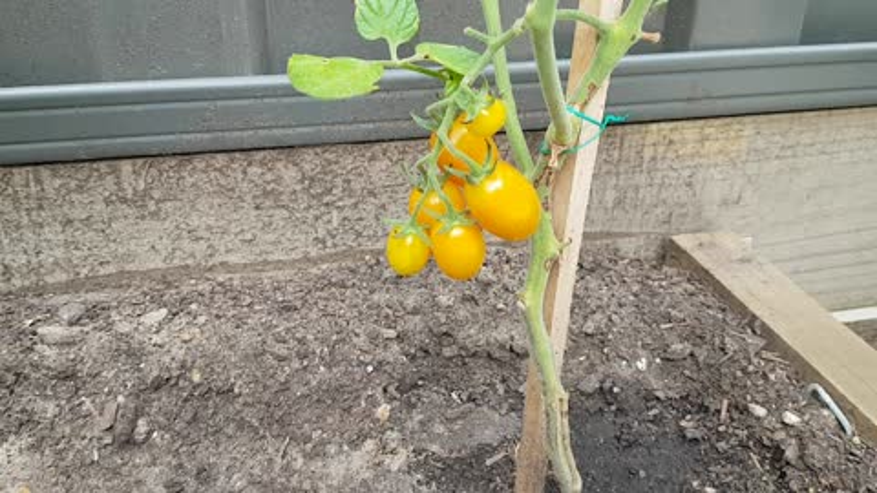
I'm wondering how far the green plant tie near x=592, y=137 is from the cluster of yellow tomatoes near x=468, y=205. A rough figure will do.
9 cm or so.

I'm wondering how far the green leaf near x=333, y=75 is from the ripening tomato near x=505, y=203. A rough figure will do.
11 cm or so.

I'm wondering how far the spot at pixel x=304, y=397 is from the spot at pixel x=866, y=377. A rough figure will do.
43 cm or so.

